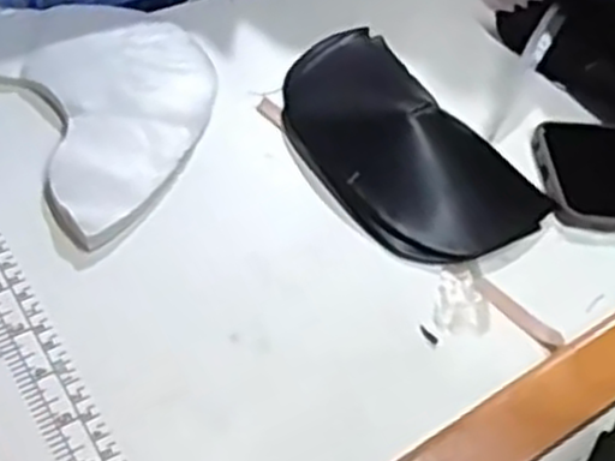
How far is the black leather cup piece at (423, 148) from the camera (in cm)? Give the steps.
Edge pixels: (296, 60), (498, 251)
Physical size ≈ 16.2 cm
Size in the image = √((498 − 296)² + (251 − 60)²) = 278 px
Focal length ≈ 950 px
Depth = focal length × physical size ÷ size in the image = 950 × 16.2 ÷ 278 = 55.4 cm
